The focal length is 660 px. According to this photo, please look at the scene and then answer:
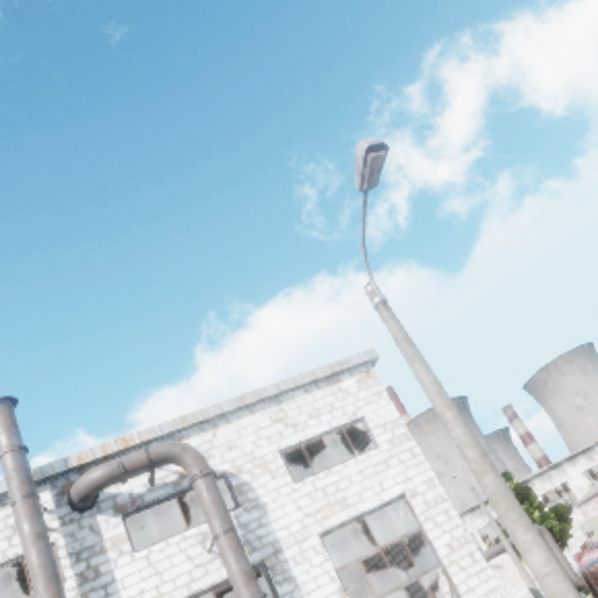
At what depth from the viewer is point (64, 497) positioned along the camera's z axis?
17287mm

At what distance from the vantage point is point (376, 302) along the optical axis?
1167cm

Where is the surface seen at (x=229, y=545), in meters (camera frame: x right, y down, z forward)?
(-1.59, 5.88, 16.09)

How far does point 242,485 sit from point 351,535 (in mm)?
9298

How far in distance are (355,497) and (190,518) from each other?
38.6 feet

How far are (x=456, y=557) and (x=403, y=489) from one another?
228 centimetres

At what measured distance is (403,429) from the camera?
20111 millimetres

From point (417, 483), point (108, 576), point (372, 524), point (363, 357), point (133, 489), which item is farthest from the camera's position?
point (372, 524)

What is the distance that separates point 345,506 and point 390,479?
1618 millimetres

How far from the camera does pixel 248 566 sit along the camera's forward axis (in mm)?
15965

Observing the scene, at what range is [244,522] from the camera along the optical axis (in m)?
17.7

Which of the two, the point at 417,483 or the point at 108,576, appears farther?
the point at 417,483

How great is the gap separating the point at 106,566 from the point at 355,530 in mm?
11400

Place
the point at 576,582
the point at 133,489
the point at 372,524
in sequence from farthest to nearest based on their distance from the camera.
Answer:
the point at 576,582 → the point at 372,524 → the point at 133,489

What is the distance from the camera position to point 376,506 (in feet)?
61.0

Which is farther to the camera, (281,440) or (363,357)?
(363,357)

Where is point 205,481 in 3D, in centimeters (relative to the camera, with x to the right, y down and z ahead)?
(-229, 457, 1687)

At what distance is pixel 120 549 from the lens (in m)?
16.8

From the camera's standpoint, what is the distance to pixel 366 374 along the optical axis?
827 inches

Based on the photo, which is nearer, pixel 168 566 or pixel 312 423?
pixel 168 566

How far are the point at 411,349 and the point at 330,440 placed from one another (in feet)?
46.4

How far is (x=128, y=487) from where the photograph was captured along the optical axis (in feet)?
58.1

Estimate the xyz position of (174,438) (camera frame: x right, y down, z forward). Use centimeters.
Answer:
(-340, 385, 1869)
